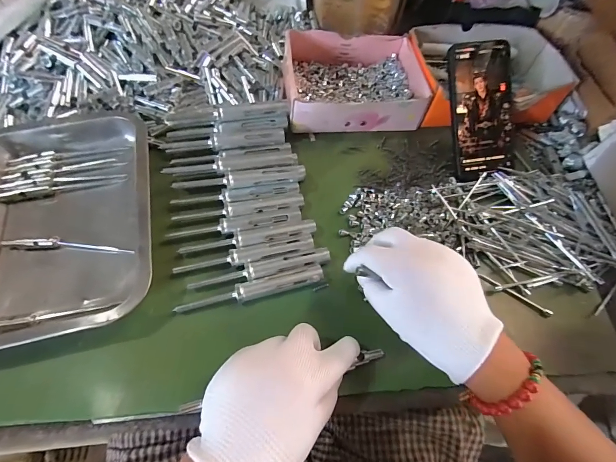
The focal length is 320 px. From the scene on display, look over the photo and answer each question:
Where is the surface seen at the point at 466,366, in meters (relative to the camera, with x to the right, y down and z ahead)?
(0.113, 0.097, 0.229)

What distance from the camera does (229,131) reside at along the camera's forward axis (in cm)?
39.2

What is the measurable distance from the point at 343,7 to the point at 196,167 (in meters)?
0.33

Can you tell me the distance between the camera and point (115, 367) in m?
0.36

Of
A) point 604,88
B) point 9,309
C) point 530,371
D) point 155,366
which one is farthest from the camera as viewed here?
point 604,88

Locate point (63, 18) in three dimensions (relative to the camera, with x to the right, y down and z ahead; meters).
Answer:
(-0.322, -0.279, 0.424)

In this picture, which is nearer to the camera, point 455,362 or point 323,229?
point 455,362

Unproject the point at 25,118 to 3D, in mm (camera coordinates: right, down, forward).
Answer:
(-358, -142, 408)

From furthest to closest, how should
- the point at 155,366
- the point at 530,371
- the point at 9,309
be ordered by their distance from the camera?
the point at 155,366, the point at 9,309, the point at 530,371

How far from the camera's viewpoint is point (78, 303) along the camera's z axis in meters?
0.31

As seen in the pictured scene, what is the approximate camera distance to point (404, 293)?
0.854 ft

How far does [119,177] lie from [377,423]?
422mm

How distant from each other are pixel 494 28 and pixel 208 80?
1.371 feet

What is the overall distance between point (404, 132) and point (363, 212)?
0.14 m

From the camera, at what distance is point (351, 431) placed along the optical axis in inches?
14.91

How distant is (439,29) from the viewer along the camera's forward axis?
46.6 centimetres

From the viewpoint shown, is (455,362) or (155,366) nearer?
(455,362)

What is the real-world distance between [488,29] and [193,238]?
0.51 meters

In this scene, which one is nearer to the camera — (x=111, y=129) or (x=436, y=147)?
(x=111, y=129)

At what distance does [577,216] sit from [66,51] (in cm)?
66.1

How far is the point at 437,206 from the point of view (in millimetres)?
380

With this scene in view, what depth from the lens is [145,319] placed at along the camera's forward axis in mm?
314

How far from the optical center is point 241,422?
0.695 ft
